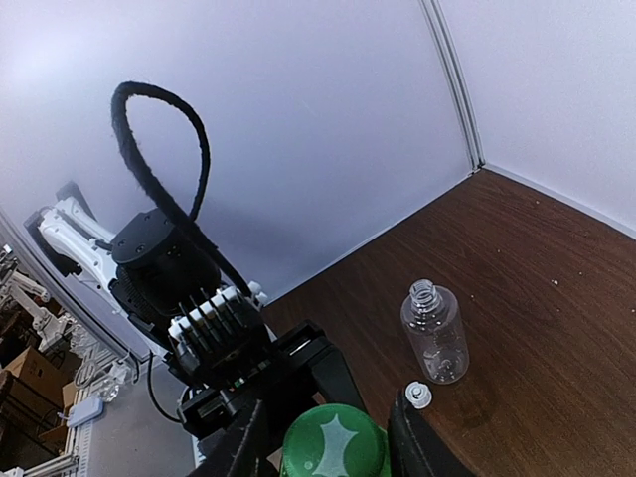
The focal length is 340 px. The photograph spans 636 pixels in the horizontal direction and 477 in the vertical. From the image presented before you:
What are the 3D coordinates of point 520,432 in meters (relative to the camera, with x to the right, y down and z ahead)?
(0.238, 0.236, 0.310)

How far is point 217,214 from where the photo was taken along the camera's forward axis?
0.635 meters

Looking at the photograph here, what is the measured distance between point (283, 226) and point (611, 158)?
25.43 inches

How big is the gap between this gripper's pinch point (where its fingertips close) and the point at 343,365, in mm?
84

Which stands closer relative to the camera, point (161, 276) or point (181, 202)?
point (161, 276)

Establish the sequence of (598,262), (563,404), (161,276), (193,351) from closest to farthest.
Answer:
(193,351) < (161,276) < (563,404) < (598,262)

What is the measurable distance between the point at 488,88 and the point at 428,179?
265 millimetres

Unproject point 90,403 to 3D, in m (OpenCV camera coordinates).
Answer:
(-0.588, 0.424, 0.641)

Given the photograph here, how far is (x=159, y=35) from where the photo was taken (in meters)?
0.466

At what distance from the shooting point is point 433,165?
779 millimetres

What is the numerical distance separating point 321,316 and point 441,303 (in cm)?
31.1

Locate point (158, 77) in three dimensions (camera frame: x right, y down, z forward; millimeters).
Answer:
(-288, -279, 498)

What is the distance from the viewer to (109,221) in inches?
22.17

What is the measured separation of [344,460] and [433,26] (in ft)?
2.600

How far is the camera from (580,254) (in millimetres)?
450

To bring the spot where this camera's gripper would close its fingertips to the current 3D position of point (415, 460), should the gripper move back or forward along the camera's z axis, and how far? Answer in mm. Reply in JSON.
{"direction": "back", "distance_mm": 28}

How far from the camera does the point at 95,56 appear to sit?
1.432ft

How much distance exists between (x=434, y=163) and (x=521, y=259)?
0.354m

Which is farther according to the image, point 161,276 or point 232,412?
point 161,276

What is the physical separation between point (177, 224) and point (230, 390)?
0.332 ft

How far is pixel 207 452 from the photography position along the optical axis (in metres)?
0.142

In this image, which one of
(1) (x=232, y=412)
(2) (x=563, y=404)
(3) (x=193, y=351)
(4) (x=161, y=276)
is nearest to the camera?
(3) (x=193, y=351)

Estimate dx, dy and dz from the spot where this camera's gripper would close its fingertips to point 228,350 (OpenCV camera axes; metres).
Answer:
(-0.038, -0.010, 0.031)

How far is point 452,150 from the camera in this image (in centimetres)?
78.4

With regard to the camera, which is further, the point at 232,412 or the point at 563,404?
the point at 563,404

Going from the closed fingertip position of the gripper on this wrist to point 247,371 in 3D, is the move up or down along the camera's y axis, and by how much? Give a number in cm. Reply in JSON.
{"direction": "down", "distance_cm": 1.9}

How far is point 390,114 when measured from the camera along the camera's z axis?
68.6cm
